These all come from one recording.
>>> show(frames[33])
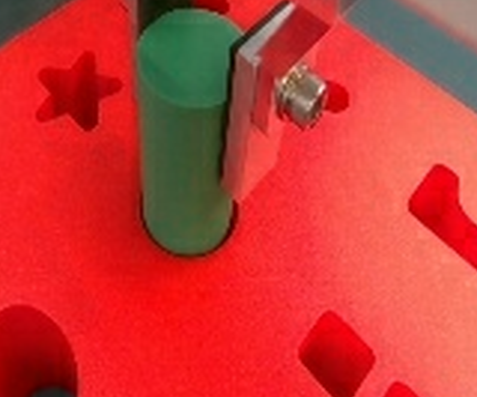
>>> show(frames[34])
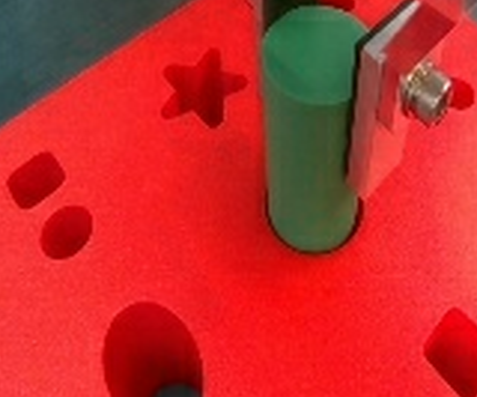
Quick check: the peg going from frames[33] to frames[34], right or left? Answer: Right
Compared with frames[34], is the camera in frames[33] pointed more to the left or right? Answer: Right
